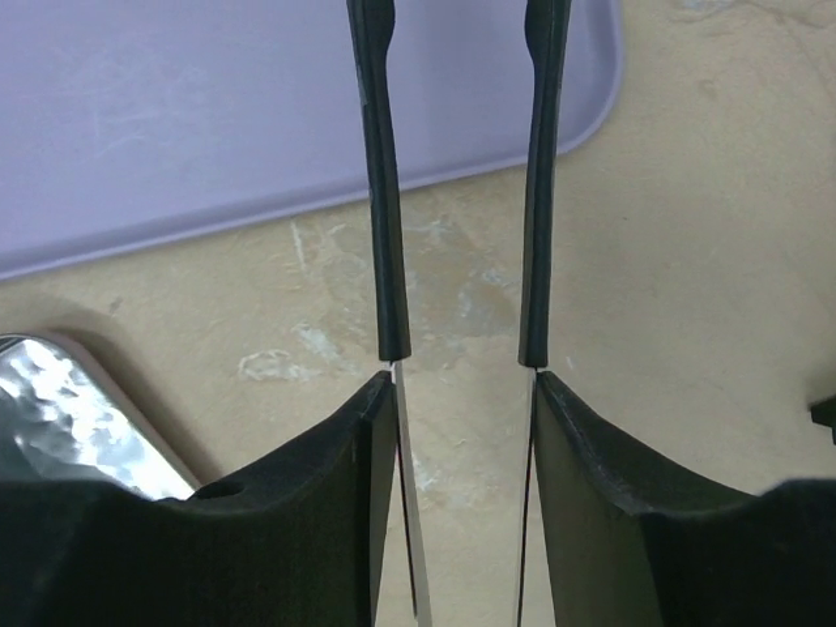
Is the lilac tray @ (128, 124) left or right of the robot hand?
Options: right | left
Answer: left
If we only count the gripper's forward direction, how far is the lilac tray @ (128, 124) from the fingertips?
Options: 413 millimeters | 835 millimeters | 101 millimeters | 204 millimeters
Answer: 101 millimeters
